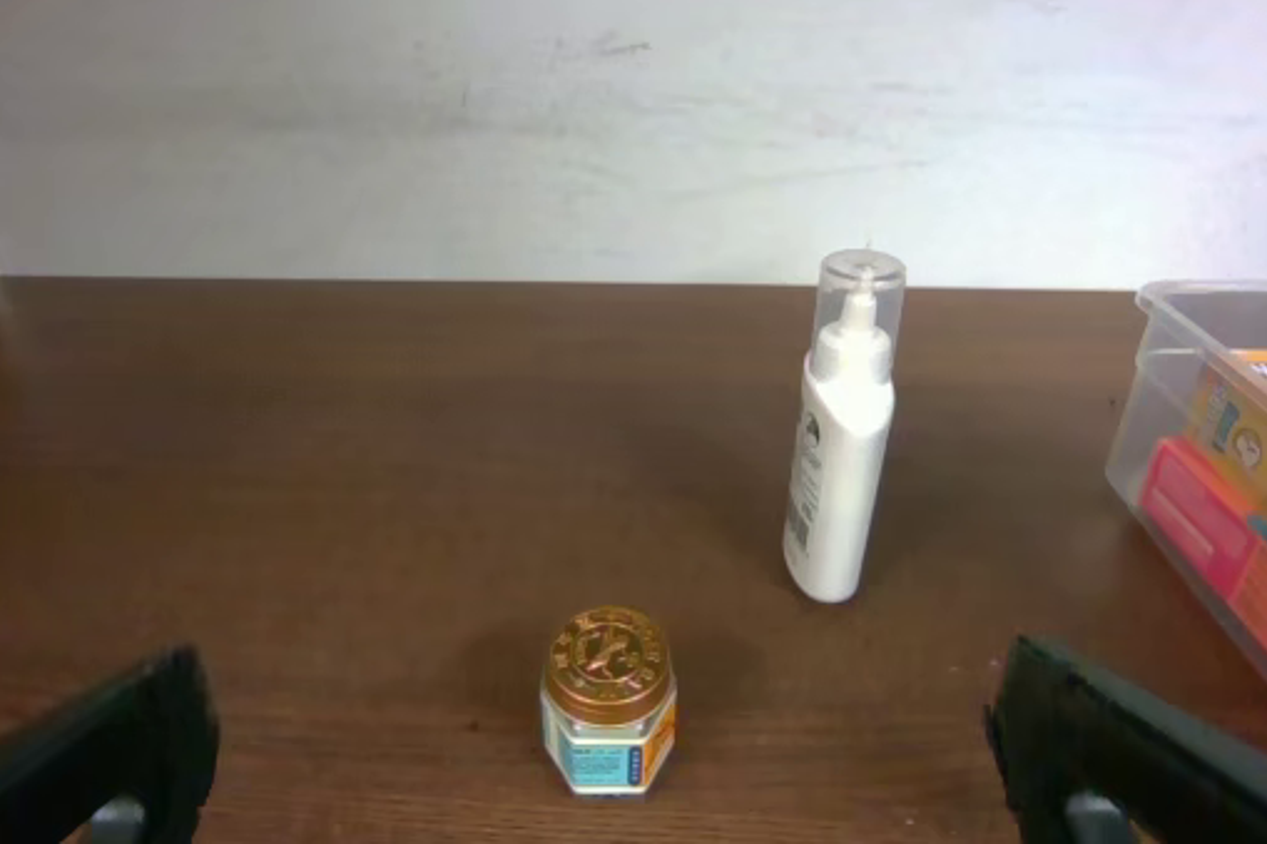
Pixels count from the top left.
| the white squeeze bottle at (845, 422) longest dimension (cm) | 14.4 |
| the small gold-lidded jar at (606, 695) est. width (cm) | 4.2 |
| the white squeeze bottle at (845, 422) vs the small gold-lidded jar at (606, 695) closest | small gold-lidded jar |
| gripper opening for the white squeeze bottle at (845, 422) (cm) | 3.2 |
